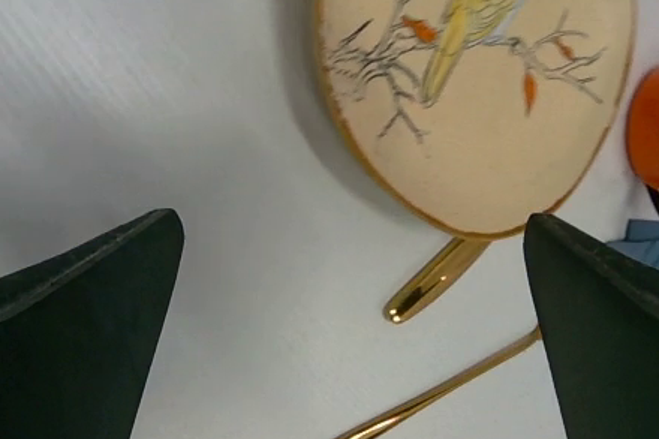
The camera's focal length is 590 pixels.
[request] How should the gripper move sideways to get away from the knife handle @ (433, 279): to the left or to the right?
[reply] left
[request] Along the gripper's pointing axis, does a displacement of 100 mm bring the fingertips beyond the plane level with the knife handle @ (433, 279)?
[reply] yep
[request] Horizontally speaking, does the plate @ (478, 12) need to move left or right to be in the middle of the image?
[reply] left
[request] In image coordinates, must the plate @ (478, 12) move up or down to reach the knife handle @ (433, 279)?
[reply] down
